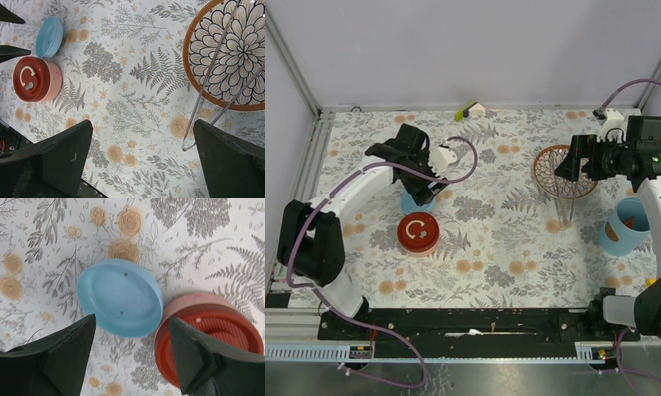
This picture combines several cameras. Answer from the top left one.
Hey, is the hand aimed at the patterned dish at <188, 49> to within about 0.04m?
no
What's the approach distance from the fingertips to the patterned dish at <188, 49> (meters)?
Estimated 0.20m.
